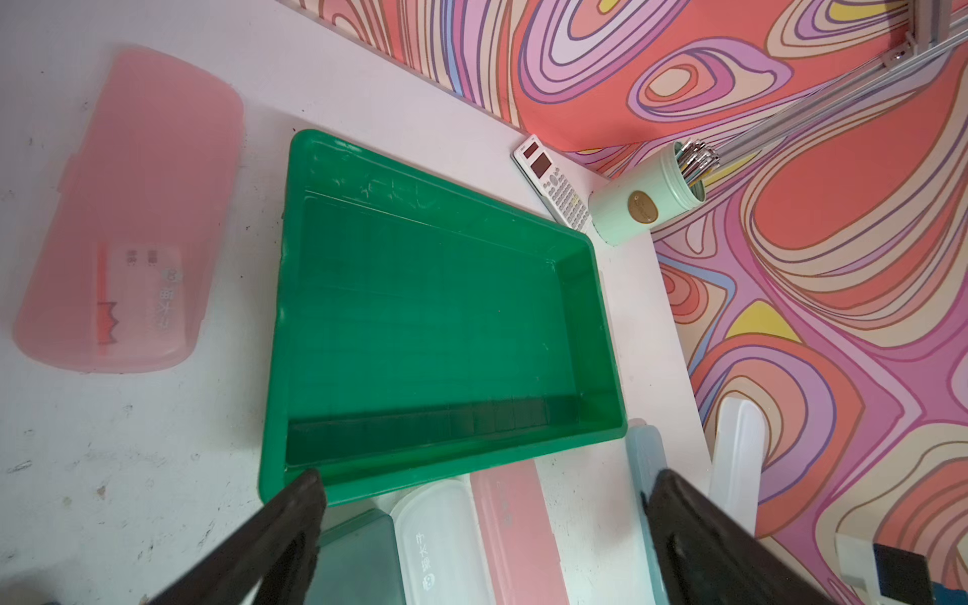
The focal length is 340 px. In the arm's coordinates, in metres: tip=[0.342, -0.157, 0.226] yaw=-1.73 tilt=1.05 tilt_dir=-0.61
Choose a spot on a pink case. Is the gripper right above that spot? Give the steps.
Pink case: pixel (132, 210)
Going straight down, the gripper lands at: (309, 472)
Offset right in the picture ≈ -0.138 m
Offset up in the picture ≈ 0.144 m
Picture right, in the arm's axes = (cos(yaw), sin(yaw)) = (cos(-1.73), sin(-1.73)) = (-0.159, -0.987)
Picture up, in the arm's axes = (-sin(yaw), cos(yaw)) = (0.987, -0.159)
Move = offset right × picture right + offset up × picture up = -0.138 × (-0.159, -0.987) + 0.144 × (0.987, -0.159) = (0.164, 0.113) m
Target = tip + move = (0.342, -0.157) + (0.164, 0.113) = (0.506, -0.044) m
Distance to move = √(0.164² + 0.113²) = 0.199 m
Lined up (within 0.02 m)? 0.199 ≥ 0.02, so no
